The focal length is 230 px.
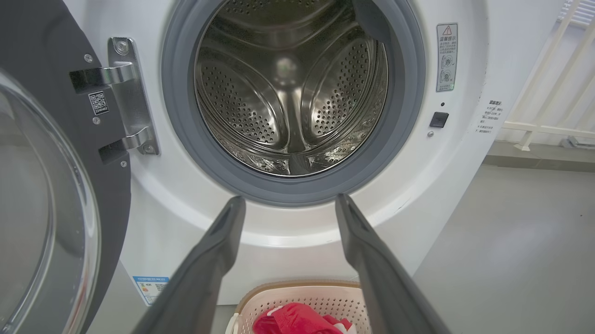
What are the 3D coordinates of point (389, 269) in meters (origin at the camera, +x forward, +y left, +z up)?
(0.063, -0.026, -0.031)

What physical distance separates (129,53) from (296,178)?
0.292 metres

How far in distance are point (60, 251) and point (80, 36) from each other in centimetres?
18.8

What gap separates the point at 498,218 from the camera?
0.886 meters

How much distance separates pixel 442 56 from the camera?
0.930 feet

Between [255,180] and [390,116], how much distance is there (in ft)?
0.774

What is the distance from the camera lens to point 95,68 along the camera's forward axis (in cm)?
21.4

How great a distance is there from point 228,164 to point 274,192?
0.086 m

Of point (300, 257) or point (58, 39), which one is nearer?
point (58, 39)

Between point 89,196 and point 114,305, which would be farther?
point 114,305

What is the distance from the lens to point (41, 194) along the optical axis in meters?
0.166

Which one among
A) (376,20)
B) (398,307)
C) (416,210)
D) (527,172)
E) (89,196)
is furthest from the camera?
(527,172)

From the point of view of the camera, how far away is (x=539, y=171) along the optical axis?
1.222 m

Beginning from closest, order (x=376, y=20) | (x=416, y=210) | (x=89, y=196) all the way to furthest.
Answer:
(x=89, y=196), (x=376, y=20), (x=416, y=210)

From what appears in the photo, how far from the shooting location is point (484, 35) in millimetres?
263

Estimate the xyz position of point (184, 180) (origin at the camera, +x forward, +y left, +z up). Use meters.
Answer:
(0.343, 0.168, -0.029)

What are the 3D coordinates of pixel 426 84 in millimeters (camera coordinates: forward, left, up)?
(302, -177, 104)

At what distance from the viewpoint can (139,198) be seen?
1.093ft

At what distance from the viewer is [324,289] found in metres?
0.439

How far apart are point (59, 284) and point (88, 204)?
89 mm

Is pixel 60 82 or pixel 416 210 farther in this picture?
pixel 416 210

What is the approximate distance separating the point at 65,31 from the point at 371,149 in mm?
381

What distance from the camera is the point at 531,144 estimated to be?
1332 millimetres
